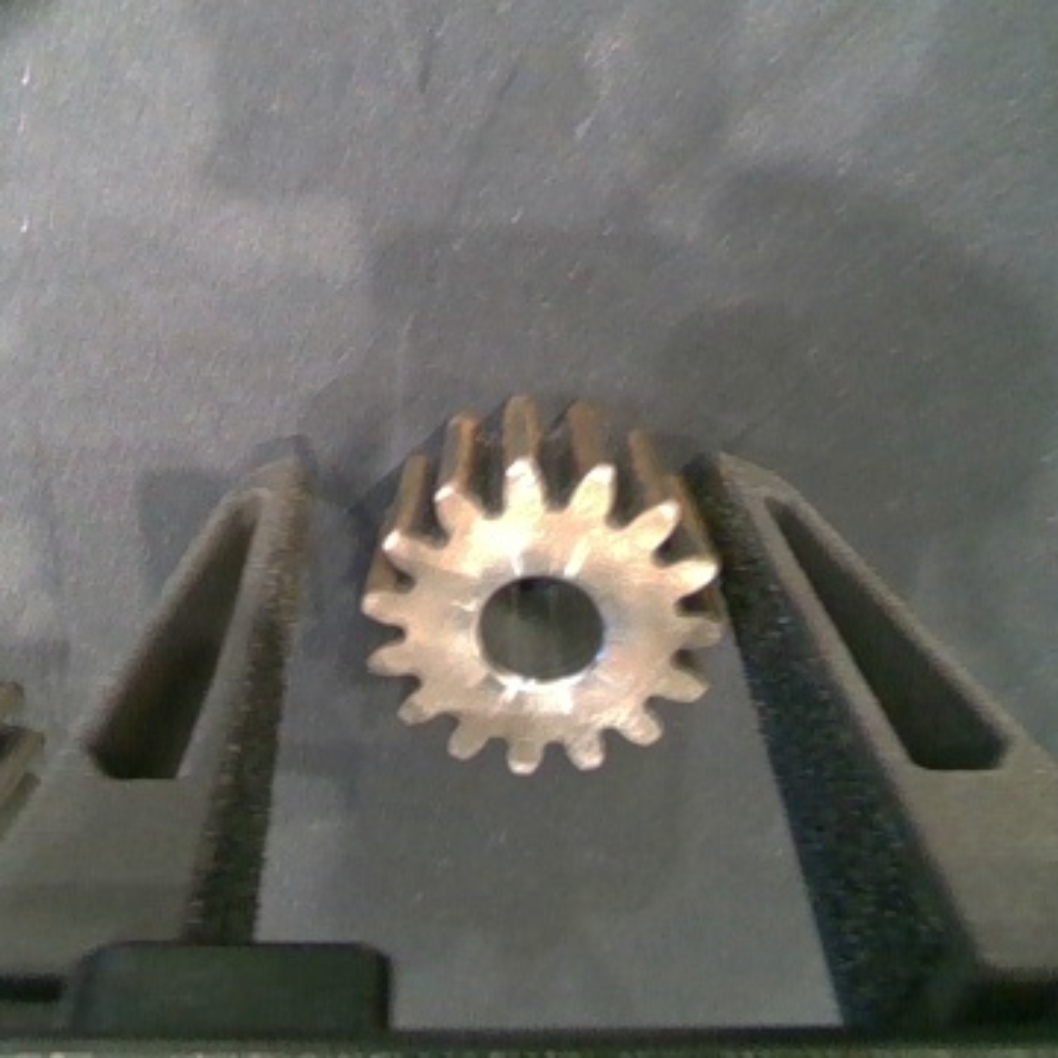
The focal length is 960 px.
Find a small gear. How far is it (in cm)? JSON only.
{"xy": [551, 533], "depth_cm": 10.3}
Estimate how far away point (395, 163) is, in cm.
11.4
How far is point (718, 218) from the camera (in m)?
0.114
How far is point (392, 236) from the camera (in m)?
0.118
